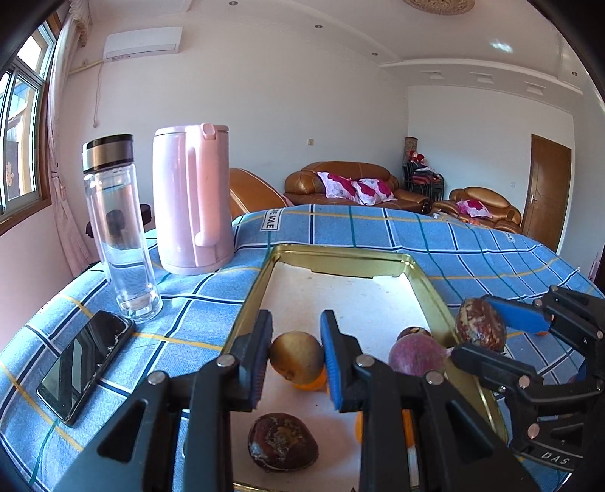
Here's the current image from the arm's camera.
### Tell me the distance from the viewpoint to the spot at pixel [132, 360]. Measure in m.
roughly 0.17 meters

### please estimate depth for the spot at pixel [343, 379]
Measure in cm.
roughly 7 centimeters

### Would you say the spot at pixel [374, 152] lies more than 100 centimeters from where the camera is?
yes

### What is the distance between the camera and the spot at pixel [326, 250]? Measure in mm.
roughly 320 millimeters

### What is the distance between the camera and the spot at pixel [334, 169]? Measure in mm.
roughly 2779 millimeters

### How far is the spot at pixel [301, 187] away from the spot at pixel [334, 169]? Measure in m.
roughly 0.61 meters

